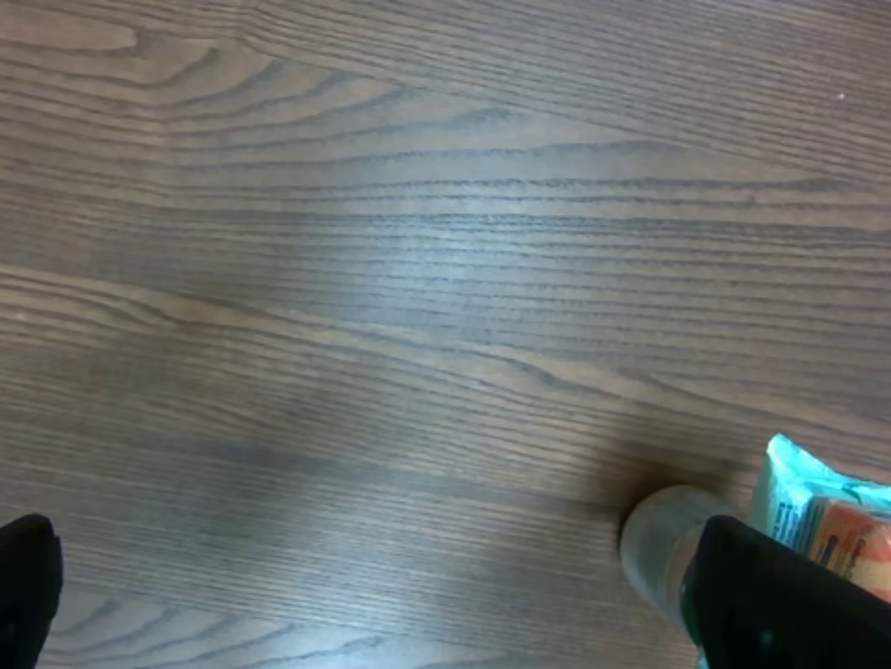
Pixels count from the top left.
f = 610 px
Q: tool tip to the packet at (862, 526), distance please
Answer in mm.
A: 196 millimetres
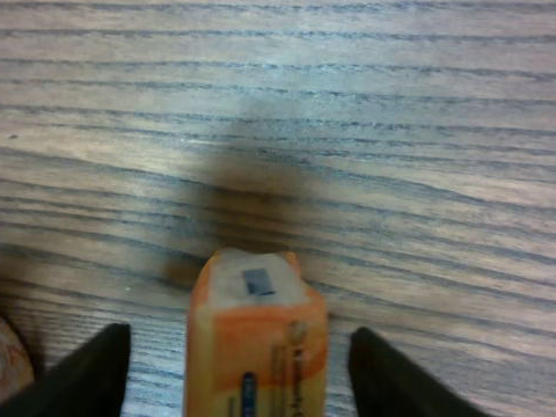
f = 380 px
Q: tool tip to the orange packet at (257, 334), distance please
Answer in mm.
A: 31 millimetres
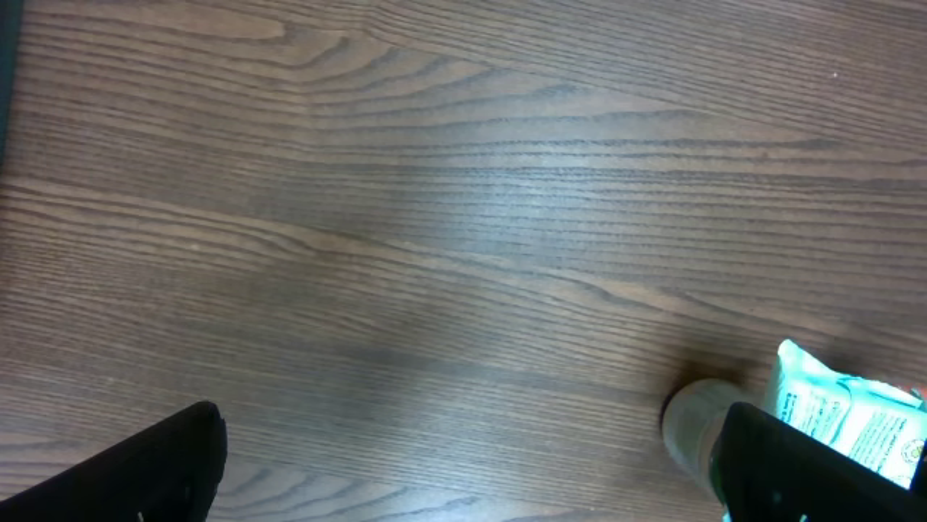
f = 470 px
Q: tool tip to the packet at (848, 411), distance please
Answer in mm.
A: 220 millimetres
